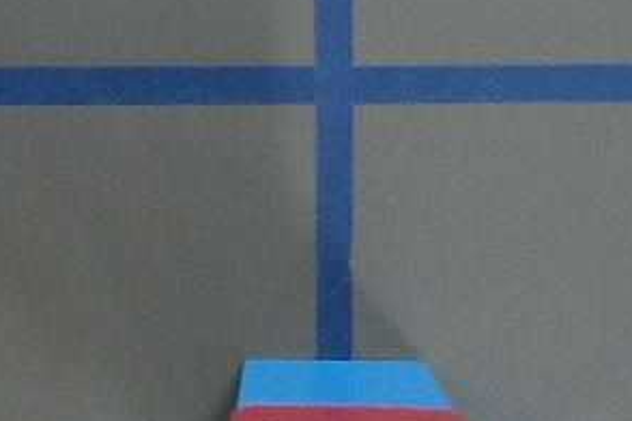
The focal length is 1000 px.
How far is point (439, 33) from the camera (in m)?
0.260
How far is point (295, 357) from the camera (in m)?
0.267
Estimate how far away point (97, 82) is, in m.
0.260
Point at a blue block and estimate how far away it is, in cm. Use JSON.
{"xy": [276, 383], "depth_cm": 24.1}
